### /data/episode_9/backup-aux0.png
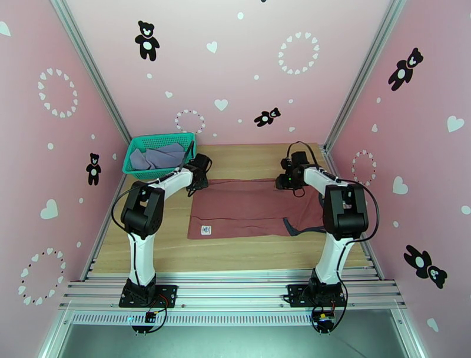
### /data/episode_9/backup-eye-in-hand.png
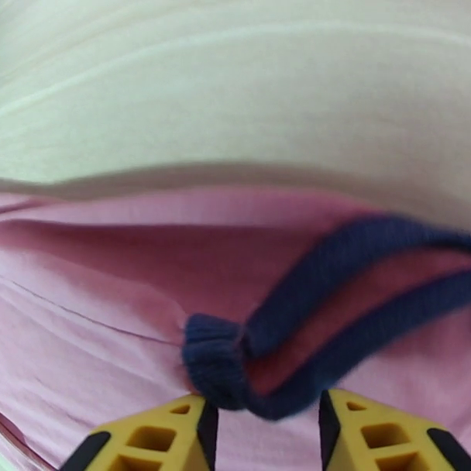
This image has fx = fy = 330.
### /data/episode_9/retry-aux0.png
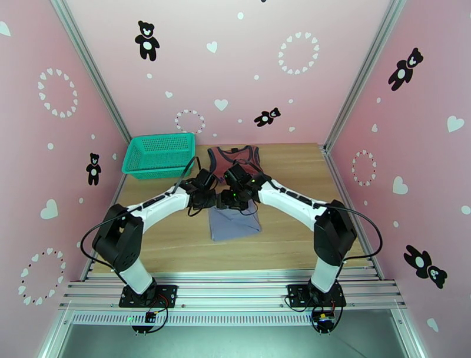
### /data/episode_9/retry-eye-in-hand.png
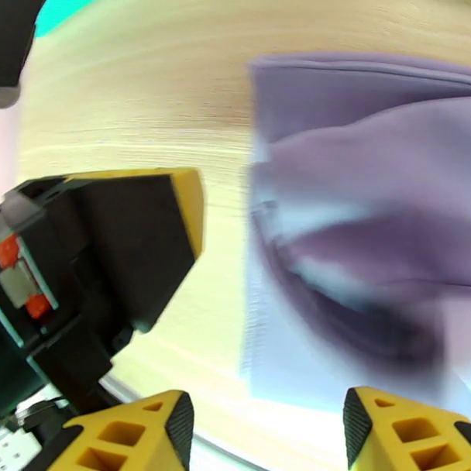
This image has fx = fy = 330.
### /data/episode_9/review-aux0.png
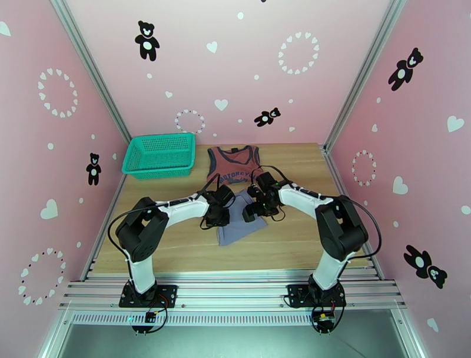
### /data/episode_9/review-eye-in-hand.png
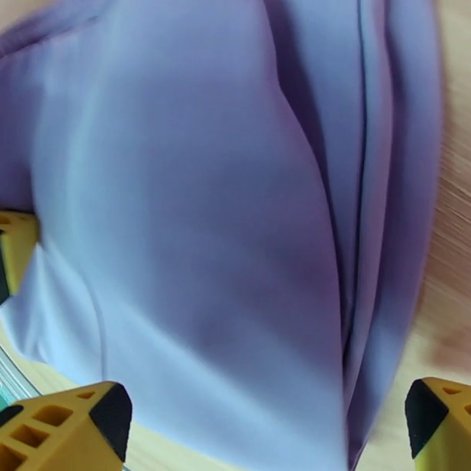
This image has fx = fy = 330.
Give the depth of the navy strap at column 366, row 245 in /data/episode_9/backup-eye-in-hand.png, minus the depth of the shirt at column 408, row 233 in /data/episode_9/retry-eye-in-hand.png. -0.046 m.
